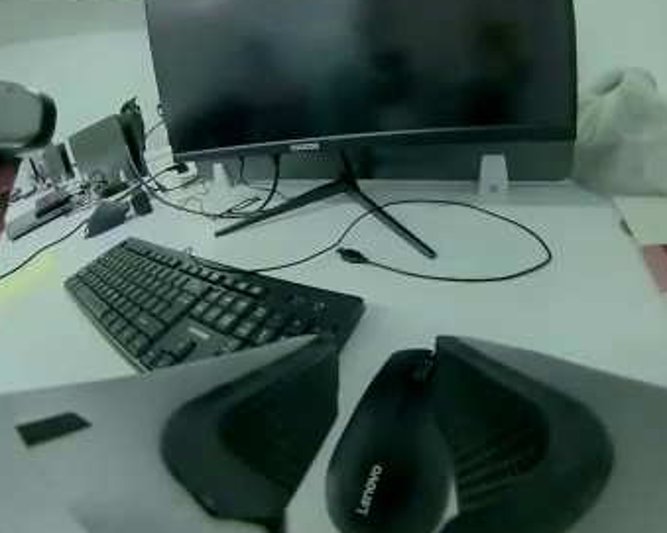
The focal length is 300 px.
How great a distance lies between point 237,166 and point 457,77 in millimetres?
523

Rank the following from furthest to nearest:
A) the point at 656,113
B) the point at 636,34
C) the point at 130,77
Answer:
the point at 130,77
the point at 636,34
the point at 656,113

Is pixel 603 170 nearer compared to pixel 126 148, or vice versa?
pixel 603 170

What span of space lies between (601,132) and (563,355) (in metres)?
0.319

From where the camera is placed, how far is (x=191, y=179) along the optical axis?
0.758m

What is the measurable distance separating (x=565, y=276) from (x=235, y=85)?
449 millimetres

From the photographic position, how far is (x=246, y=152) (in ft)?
1.327

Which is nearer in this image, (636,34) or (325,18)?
(325,18)

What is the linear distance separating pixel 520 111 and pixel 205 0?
0.434 m

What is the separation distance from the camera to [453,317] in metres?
0.229

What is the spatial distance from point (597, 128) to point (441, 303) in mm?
331

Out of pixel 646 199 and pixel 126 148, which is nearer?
pixel 646 199

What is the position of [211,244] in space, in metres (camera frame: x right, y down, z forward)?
(-0.177, -0.026, 0.433)

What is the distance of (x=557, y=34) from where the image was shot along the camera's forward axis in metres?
0.159

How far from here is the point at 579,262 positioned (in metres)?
0.225

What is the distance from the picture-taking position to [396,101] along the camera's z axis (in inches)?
10.58

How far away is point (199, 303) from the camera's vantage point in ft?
0.903

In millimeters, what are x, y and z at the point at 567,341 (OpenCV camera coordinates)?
(160, 63, 177)

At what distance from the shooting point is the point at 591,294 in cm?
19.6

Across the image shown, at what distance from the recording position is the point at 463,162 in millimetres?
378

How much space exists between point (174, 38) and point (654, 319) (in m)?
0.668

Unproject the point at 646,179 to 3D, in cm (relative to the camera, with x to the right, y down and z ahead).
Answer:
(38.3, -8.2, 23.7)

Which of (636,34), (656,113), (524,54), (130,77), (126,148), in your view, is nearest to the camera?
(524,54)
